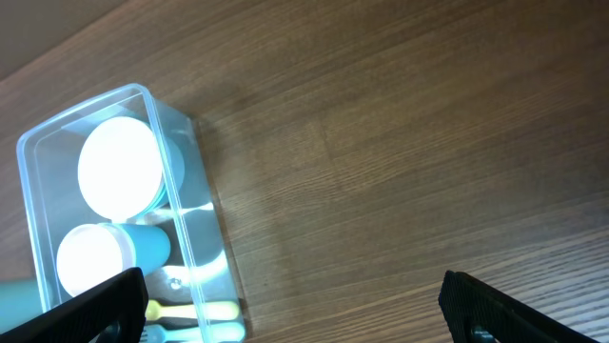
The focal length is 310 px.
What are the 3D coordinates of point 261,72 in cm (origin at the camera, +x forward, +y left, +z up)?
(39.4, 5.2, 12.4)

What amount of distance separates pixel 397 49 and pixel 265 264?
0.980ft

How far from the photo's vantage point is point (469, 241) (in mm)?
324

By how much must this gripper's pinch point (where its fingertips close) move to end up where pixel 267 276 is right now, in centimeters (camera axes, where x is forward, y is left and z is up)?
(27.6, 4.1, -9.3)

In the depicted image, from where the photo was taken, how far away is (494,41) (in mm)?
334

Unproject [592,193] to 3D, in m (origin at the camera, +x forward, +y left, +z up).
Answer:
(0.302, -0.287, -0.023)

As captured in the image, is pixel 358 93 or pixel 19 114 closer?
pixel 358 93

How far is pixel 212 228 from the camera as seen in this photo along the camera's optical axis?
37.9cm

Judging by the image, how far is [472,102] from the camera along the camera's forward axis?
33.5 cm

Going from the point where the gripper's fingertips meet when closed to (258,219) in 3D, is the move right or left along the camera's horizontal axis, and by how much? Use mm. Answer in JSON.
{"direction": "left", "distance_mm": 53}

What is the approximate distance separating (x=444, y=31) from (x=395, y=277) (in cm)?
28.1

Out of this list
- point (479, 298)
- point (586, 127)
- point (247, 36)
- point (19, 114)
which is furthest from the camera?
point (19, 114)

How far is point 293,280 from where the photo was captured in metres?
0.364

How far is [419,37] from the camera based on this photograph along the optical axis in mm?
353

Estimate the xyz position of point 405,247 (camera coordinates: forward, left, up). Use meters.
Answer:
(0.338, -0.114, -0.084)

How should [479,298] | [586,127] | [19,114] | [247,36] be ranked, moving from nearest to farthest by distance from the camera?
[479,298] → [586,127] → [247,36] → [19,114]

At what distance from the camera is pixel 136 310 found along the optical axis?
89mm

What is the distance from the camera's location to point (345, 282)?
35.0cm

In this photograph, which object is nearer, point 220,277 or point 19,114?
point 220,277

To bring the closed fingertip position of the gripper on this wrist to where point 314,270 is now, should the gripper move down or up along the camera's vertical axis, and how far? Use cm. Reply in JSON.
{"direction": "down", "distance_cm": 8.1}

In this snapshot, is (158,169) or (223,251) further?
(223,251)

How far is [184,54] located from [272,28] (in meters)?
0.130

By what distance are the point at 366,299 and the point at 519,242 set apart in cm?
16.8

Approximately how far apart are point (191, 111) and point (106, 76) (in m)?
0.158

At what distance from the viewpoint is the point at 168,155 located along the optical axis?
0.327m

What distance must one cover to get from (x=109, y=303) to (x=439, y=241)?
32.4cm

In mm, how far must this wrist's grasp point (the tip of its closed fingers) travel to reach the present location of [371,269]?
272
